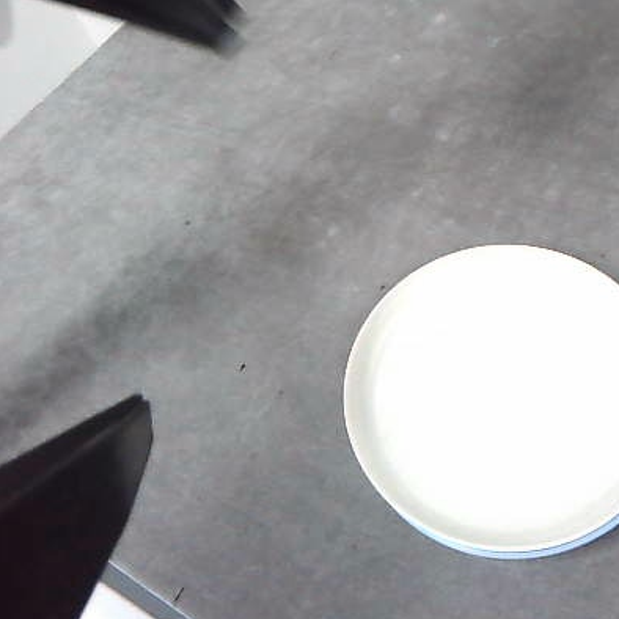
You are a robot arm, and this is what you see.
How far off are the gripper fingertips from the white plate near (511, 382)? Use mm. 356 mm
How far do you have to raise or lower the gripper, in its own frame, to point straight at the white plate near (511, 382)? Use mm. 181 mm down
